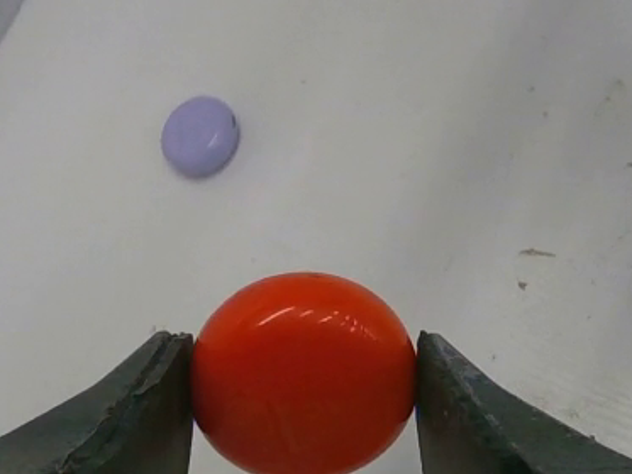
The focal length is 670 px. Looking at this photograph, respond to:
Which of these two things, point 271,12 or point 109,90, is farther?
point 109,90

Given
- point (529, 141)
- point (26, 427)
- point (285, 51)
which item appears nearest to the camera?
point (26, 427)

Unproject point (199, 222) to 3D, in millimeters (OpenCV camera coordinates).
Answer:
(-70, -8, 395)

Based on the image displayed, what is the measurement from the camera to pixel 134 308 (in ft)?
1.296

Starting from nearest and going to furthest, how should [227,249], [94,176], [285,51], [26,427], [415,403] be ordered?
[26,427]
[415,403]
[227,249]
[285,51]
[94,176]

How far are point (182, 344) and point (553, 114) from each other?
0.823 feet

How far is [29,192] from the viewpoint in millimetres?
470

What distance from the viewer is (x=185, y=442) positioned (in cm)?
13.2

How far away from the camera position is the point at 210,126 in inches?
15.41

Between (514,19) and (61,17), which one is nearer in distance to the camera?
(514,19)

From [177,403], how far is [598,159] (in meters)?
0.250

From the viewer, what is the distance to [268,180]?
38.4 cm

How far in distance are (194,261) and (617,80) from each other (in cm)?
24.1

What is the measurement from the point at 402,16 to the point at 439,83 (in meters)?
0.053

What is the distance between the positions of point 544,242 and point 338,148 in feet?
0.408

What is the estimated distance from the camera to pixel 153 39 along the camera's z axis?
0.466 meters

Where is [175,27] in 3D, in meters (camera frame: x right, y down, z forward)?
(-0.096, -0.143, 0.460)

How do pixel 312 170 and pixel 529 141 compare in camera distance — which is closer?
pixel 529 141

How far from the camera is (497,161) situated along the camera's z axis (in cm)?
32.9

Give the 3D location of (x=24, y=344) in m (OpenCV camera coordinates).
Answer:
(-0.190, 0.070, 0.425)

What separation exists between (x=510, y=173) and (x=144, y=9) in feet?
0.978

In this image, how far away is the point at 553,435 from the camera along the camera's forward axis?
0.088 meters

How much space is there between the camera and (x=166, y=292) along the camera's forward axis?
0.389 metres
